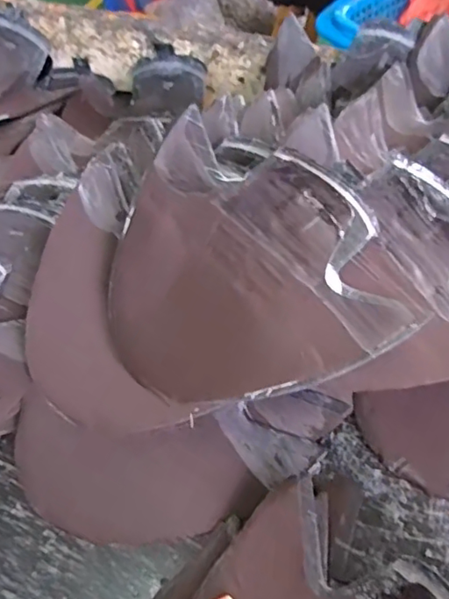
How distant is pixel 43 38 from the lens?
562 millimetres

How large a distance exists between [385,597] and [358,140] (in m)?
0.282

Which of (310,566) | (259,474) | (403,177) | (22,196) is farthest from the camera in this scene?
(22,196)

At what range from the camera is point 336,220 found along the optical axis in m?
0.349

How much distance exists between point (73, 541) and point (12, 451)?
0.236 ft

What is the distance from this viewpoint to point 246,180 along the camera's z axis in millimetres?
360

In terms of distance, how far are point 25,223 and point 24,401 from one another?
0.138m

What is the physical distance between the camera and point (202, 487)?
345 millimetres

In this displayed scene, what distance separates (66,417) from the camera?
36.3cm

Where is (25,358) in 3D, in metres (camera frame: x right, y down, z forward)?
(-0.133, 0.039, 0.376)

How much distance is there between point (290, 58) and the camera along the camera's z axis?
18.77 inches

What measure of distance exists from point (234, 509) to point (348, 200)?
0.664ft

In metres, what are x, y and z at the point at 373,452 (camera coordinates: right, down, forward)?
(0.092, 0.095, 0.354)

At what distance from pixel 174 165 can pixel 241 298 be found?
0.100 meters

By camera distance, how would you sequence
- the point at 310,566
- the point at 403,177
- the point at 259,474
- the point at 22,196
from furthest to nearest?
the point at 22,196 → the point at 403,177 → the point at 259,474 → the point at 310,566

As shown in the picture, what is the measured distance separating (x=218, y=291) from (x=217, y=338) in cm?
2.8

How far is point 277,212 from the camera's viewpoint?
0.354m

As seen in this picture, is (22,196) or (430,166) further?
(22,196)

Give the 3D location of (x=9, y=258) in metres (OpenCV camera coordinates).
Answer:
(-0.160, -0.031, 0.414)

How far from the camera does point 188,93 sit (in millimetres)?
520

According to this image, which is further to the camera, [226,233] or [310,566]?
[226,233]

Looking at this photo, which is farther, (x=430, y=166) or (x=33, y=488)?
(x=430, y=166)

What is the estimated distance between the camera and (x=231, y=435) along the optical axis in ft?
1.161
